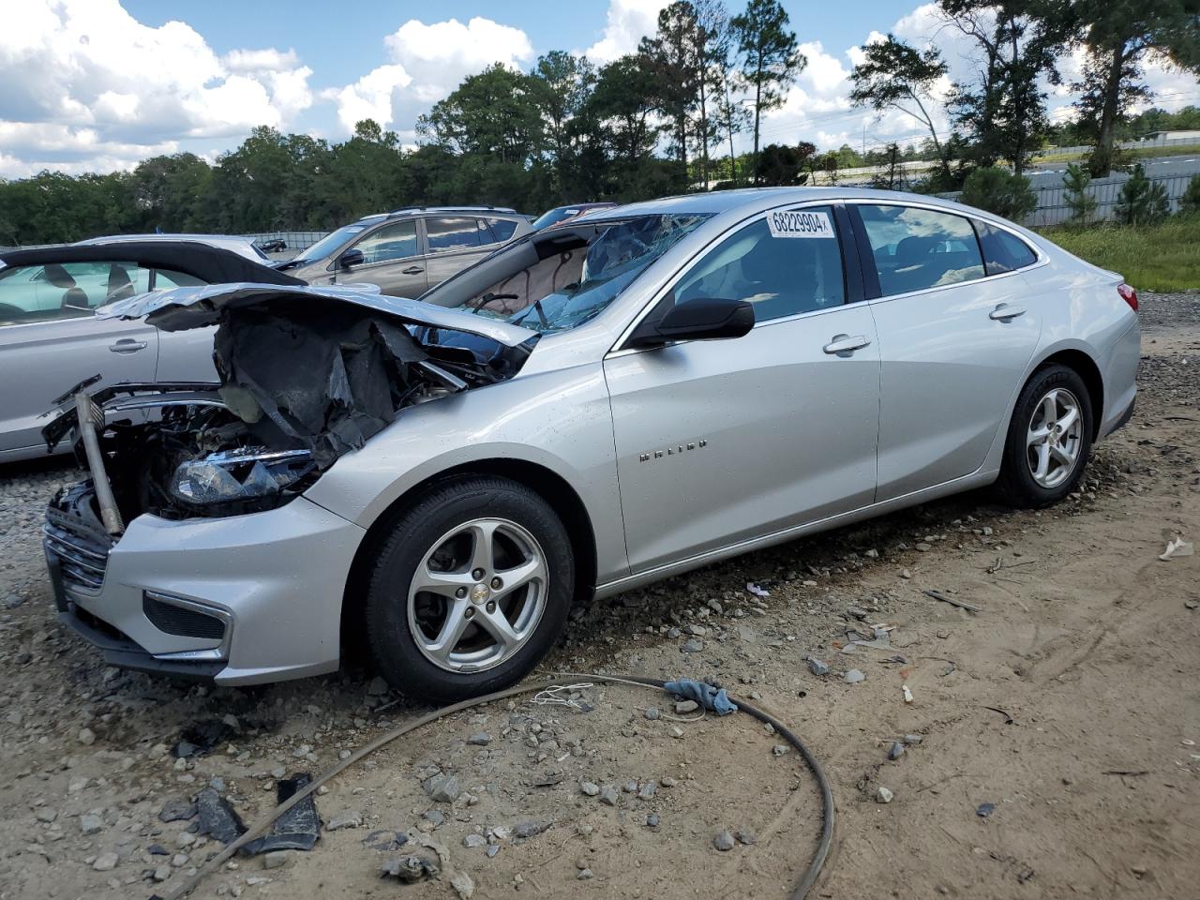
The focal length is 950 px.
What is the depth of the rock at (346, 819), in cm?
270.3
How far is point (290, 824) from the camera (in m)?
2.66
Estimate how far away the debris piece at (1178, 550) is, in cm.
426.2
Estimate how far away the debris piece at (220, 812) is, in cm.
275.0
